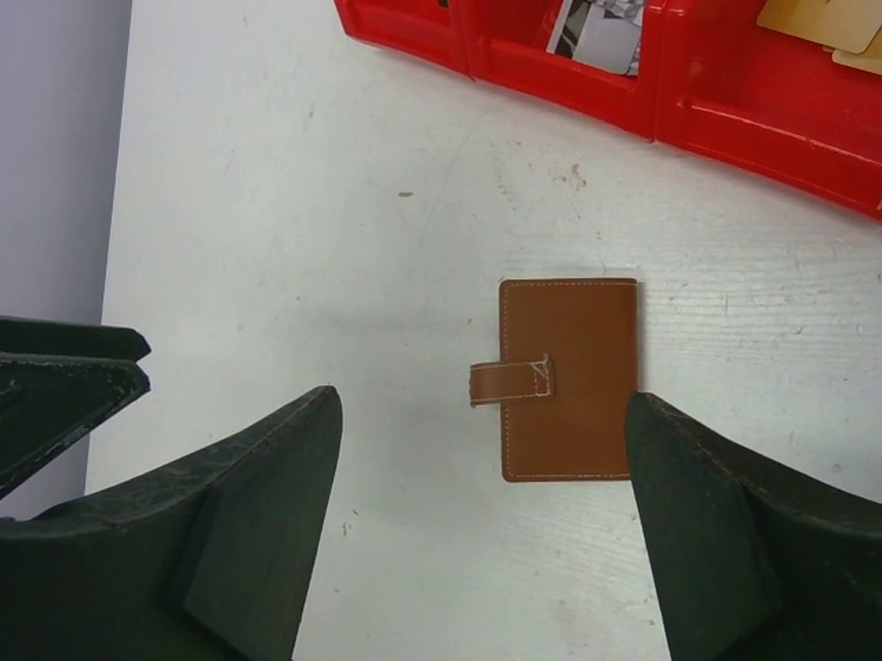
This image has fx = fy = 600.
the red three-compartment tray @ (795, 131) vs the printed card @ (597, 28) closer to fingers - the red three-compartment tray
